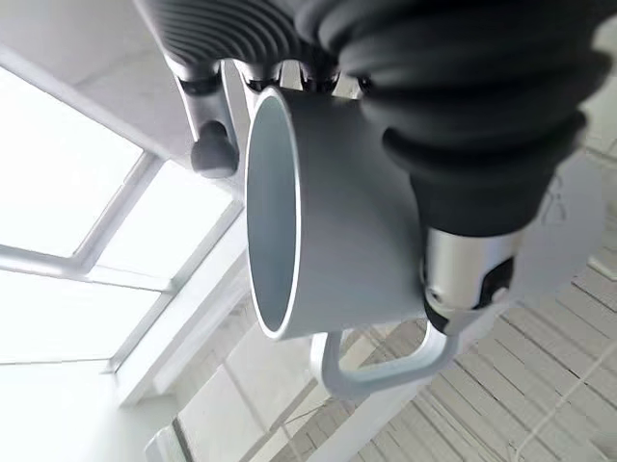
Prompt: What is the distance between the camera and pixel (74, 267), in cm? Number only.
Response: 250.4

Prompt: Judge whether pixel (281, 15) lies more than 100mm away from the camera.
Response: No.

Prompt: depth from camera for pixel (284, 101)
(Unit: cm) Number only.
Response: 9.0

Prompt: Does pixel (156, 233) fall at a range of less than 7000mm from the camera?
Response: Yes.

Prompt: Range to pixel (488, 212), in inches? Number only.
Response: 2.4

